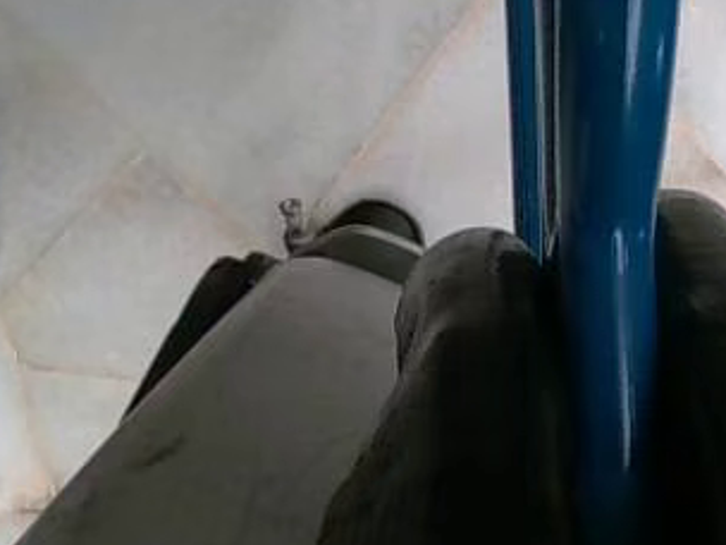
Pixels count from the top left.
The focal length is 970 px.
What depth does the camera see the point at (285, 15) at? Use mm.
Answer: 588
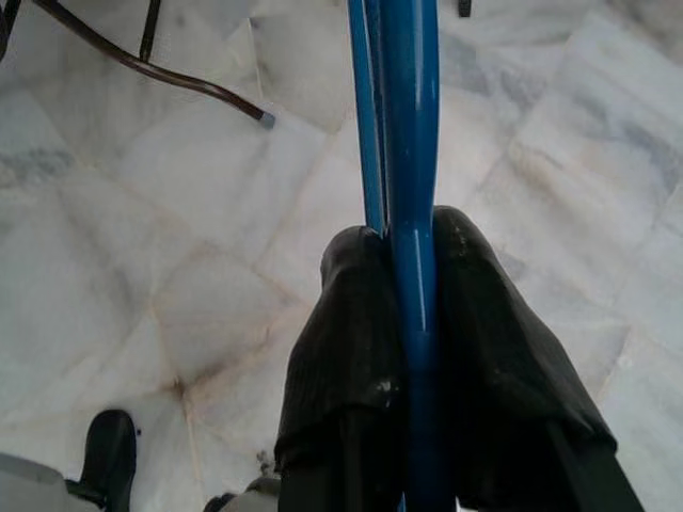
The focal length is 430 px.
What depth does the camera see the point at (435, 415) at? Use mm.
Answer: 65
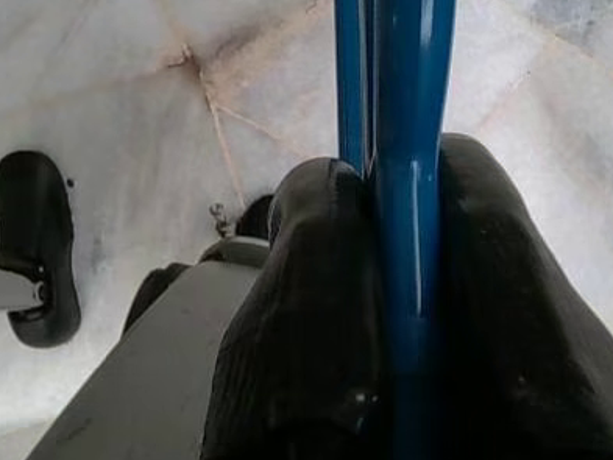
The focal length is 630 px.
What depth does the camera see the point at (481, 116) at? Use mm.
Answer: 622
